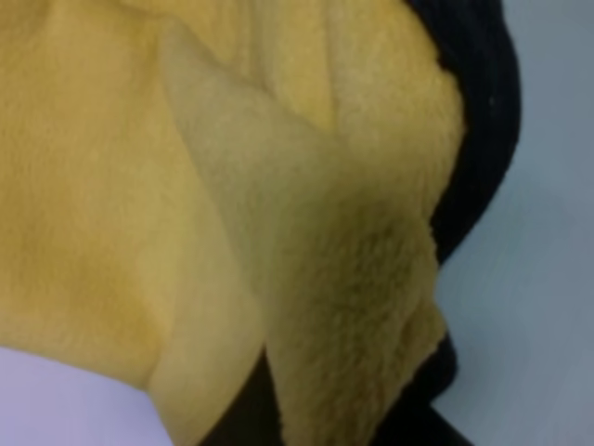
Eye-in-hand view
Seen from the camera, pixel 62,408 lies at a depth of 9.2 inches.
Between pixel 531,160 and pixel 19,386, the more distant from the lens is pixel 531,160.
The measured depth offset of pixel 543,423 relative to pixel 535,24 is 3.4 inches.
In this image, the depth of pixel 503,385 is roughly 13.0 inches.
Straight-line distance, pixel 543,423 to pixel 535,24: 9.3 inches.
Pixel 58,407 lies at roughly 9.2 inches from the camera.
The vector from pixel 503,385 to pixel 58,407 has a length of 9.3 inches.
